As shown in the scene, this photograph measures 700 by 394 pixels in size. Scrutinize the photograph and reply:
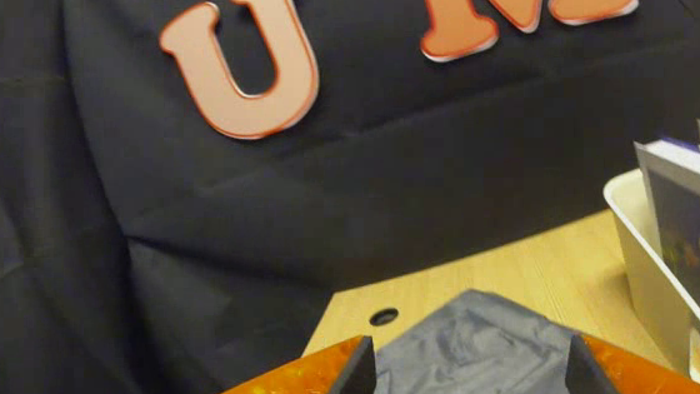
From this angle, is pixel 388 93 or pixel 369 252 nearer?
pixel 388 93

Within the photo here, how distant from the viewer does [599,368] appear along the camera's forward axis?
0.10 meters

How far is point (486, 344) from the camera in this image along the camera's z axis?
17.80 inches

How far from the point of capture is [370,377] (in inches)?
5.60

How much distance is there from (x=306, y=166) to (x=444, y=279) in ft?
1.14

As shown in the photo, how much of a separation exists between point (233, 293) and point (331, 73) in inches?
23.91

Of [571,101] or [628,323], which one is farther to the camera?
[571,101]

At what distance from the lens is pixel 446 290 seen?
686 mm

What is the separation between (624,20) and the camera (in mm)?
461

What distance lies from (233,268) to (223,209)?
0.17 m

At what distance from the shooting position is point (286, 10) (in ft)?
1.96

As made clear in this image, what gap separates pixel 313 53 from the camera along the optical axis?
24.52 inches

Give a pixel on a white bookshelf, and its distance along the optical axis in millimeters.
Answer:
(663, 287), 259 millimeters

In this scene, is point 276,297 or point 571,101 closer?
point 571,101

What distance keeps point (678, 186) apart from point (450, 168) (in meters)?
0.43

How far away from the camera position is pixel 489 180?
2.180 feet

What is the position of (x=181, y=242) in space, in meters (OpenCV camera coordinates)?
(-0.386, 0.115, 0.847)

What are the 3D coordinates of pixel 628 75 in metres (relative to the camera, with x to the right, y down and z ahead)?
(0.446, -0.231, 0.512)
